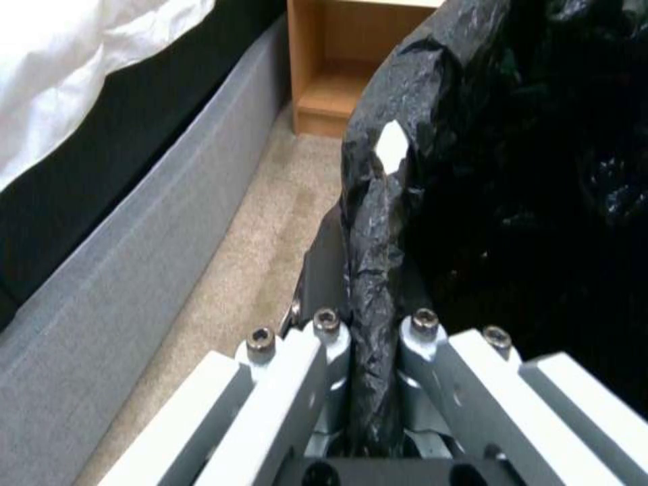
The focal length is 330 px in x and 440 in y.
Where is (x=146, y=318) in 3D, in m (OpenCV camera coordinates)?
(-0.277, 0.087, 0.506)

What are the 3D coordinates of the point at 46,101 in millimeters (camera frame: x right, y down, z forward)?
(-251, -96, 292)

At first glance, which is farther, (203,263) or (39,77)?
(203,263)

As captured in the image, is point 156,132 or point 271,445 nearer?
point 271,445

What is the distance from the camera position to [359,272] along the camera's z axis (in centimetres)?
10.1

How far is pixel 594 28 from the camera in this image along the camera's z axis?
13.9 cm

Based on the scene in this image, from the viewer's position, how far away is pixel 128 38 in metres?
0.384

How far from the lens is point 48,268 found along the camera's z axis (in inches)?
15.34

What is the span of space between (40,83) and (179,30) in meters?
0.228

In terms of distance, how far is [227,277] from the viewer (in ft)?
2.117

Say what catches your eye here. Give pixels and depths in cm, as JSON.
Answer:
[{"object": "black bag", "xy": [514, 168], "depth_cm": 17.8}]

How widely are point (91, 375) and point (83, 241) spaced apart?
132 millimetres

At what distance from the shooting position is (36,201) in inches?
14.29

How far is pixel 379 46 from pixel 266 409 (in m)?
1.116

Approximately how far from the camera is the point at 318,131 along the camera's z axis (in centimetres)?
94.4

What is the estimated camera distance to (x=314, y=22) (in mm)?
954

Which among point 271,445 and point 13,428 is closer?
point 271,445

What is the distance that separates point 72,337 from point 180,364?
0.561 feet
